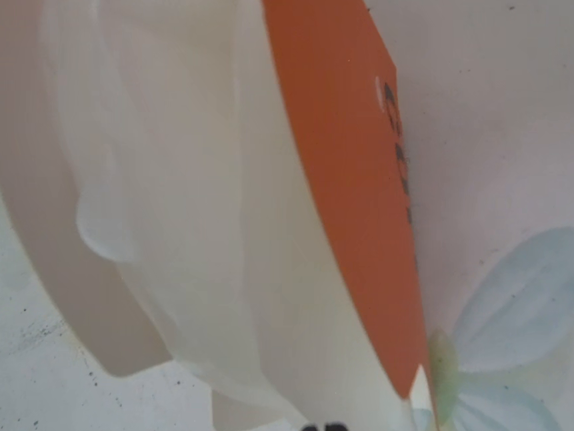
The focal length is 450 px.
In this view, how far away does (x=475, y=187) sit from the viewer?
0.168 meters

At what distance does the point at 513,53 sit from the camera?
6.51 inches

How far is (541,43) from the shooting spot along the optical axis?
16.2cm

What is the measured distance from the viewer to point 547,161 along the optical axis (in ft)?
0.526

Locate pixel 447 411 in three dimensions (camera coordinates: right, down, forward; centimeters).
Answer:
(6.1, 6.9, 16.8)

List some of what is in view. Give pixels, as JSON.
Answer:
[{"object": "orange-and-white box", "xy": [319, 48]}, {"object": "filters", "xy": [166, 131]}]

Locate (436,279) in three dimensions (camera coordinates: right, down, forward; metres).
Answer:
(0.058, 0.023, 0.171)

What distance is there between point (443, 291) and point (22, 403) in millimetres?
200

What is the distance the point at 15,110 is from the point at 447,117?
0.144 meters

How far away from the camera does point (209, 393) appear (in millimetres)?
197

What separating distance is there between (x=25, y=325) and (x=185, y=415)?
91 millimetres

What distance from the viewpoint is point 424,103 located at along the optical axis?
0.174 meters

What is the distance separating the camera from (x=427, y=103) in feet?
0.572

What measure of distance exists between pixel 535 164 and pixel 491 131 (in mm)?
20

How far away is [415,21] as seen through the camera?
0.177 metres
